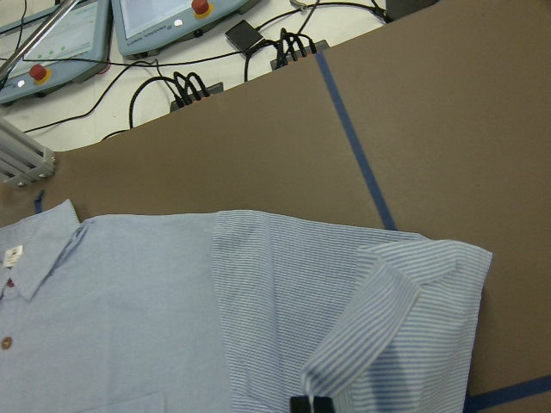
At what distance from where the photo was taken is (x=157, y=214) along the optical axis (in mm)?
456

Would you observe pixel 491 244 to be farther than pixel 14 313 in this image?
No

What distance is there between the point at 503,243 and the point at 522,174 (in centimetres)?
7.0

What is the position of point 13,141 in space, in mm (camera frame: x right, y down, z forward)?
(-310, -75, 467)

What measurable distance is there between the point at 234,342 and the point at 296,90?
0.960 ft

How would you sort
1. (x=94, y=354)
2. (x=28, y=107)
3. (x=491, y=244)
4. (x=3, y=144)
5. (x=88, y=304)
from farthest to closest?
(x=28, y=107) → (x=3, y=144) → (x=88, y=304) → (x=94, y=354) → (x=491, y=244)

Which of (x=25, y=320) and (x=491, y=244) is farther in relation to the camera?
(x=25, y=320)

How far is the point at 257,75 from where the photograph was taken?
65.0 cm

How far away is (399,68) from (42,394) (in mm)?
509

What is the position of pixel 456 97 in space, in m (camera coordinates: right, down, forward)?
(0.187, -0.112, 0.414)

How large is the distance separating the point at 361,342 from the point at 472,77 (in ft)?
1.156

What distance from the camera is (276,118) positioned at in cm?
46.8

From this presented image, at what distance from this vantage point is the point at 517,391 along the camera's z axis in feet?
0.976

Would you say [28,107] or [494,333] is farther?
[28,107]

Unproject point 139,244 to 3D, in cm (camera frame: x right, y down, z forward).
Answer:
(-15.3, 4.4, 44.5)

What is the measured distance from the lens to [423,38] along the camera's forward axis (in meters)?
0.458

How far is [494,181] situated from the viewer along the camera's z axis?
1.206 ft

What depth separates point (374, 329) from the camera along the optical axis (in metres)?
0.184

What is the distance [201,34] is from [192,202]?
41.1cm

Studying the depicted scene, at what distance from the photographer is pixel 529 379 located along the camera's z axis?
0.980ft

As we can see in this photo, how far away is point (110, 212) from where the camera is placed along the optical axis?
0.477 metres

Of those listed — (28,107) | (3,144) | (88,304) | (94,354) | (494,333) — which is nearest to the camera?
(494,333)

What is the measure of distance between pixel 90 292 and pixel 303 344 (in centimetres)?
24.3
